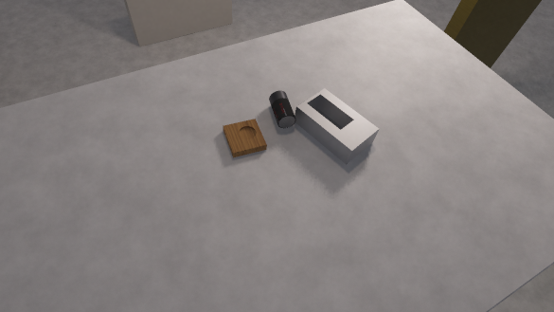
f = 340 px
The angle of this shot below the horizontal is 53 degrees.
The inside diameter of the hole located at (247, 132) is 3 centimeters.
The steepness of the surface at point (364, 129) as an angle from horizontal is 0 degrees.
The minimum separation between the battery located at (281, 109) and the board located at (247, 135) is 3 centimeters.
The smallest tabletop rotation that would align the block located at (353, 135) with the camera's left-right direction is 47 degrees.
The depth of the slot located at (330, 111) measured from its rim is 3 centimeters.
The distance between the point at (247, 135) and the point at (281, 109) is 7 centimeters.
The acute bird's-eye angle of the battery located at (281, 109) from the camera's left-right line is 75 degrees.
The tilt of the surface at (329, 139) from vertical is 1 degree.
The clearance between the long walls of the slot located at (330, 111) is 4 centimeters.
